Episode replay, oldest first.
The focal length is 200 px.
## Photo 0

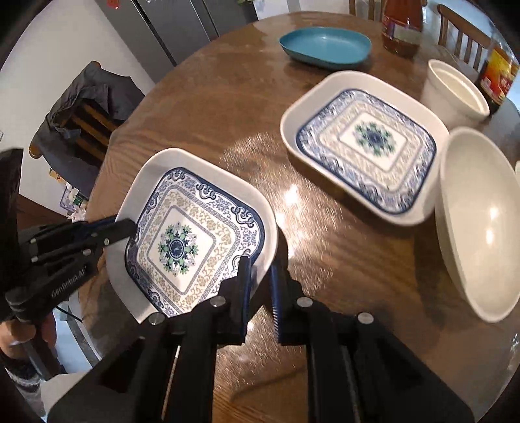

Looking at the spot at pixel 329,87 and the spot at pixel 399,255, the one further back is the spot at pixel 329,87.
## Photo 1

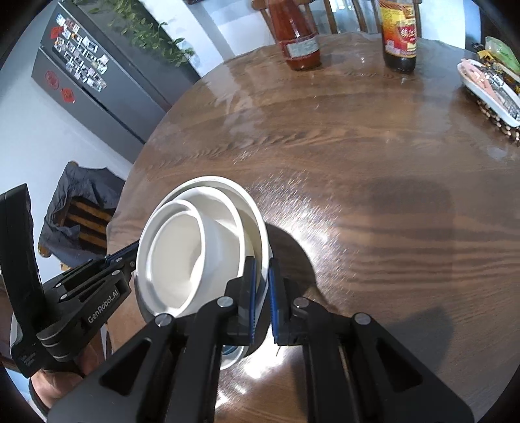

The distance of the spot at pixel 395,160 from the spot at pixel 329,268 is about 13.1 cm.
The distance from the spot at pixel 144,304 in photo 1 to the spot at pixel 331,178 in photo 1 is 20.7 cm.
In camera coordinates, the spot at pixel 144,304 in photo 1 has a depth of 12.4 cm.
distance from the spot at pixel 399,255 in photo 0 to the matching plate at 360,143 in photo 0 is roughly 10.1 cm
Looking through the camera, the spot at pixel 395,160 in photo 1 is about 17.0 cm away.
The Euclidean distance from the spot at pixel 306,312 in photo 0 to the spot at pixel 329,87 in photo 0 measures 20.6 cm.
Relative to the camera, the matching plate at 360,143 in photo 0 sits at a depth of 15.5 cm.
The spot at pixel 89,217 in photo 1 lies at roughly 66.0 cm from the camera.
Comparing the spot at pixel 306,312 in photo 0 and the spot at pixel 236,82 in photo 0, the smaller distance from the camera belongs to the spot at pixel 306,312 in photo 0.
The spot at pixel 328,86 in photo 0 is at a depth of 17.0 cm.
